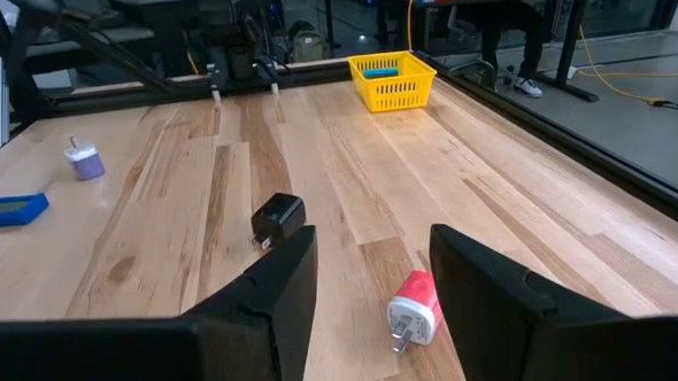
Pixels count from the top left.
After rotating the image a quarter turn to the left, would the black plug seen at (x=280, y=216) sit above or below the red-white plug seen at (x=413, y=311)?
below
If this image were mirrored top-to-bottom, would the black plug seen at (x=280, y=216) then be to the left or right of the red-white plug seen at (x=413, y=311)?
left
